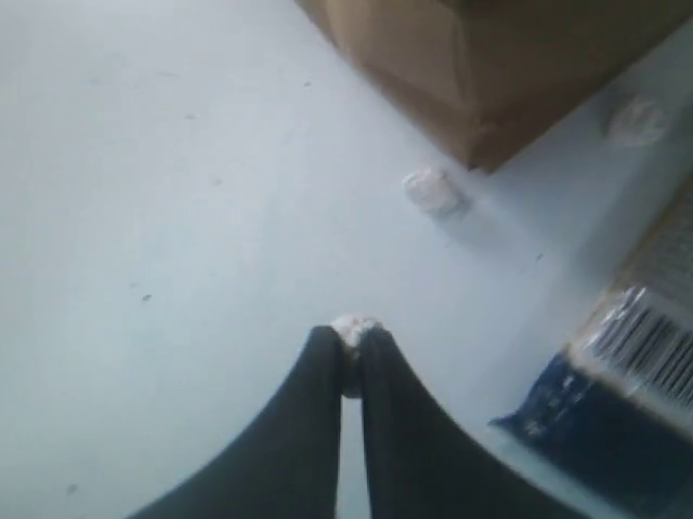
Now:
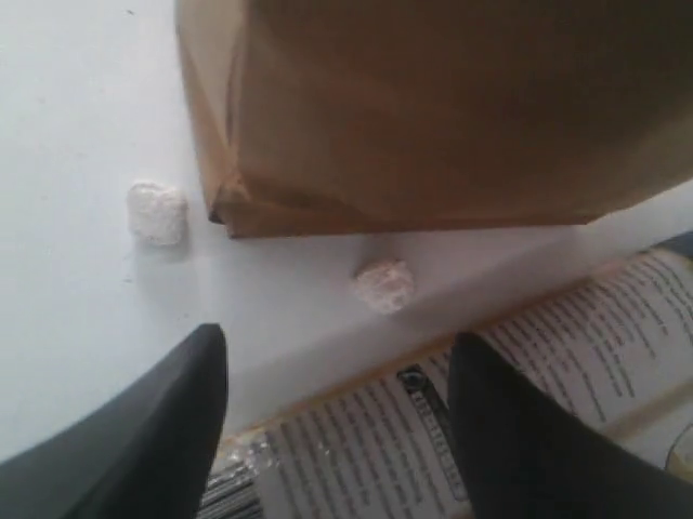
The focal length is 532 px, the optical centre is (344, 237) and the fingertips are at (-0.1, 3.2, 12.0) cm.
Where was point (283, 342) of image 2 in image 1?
[588, 212]
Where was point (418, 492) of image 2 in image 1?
out of view
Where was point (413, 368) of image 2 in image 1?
out of view
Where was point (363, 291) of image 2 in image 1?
[621, 138]
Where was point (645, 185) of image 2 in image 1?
out of view
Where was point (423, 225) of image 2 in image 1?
[636, 55]
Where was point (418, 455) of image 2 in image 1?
out of view
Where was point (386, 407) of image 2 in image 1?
out of view
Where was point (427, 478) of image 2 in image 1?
out of view
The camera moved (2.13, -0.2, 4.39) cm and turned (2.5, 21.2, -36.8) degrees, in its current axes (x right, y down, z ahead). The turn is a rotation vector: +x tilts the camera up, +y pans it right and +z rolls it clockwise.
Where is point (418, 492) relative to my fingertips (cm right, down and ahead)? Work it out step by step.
Same point in image 1: out of view, so can't triangulate
Estimated depth ≈ 14.5 cm
Right of the camera = (x - centre x) * depth / focal length = (418 - 344) * 14.5 / 532 = 2.0 cm
Down from the camera = (y - centre y) * depth / focal length = (492 - 237) * 14.5 / 532 = 7.0 cm
Offset = (right, down, depth) - fingertips = (2.0, 7.0, 14.5) - (-0.1, 3.2, 12.0) = (2.1, 3.8, 2.5) cm
Between the fingers? no
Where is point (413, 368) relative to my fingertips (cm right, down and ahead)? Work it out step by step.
Same point in image 1: out of view, so can't triangulate
Estimated depth ≈ 16.8 cm
Right of the camera = (x - centre x) * depth / focal length = (413 - 344) * 16.8 / 532 = 2.2 cm
Down from the camera = (y - centre y) * depth / focal length = (368 - 237) * 16.8 / 532 = 4.1 cm
Offset = (right, down, depth) - fingertips = (2.2, 4.1, 16.8) - (-0.1, 3.2, 12.0) = (2.3, 0.9, 4.8) cm
Between the fingers? no
